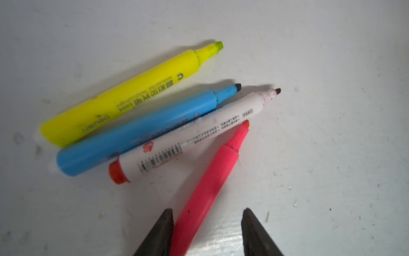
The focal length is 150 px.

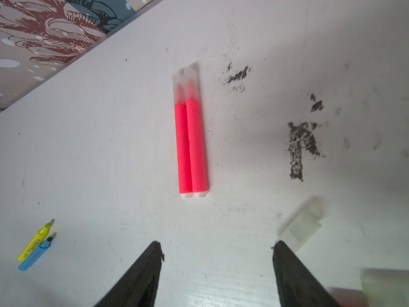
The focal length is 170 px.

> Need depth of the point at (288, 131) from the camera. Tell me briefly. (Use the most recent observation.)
About 5.7 inches.
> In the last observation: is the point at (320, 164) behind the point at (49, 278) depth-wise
no
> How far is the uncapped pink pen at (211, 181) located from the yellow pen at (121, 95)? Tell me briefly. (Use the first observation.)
2.9 inches
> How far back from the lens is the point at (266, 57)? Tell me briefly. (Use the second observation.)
About 6.3 inches.
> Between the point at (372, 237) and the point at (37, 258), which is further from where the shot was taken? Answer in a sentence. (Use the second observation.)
The more distant is the point at (37, 258).
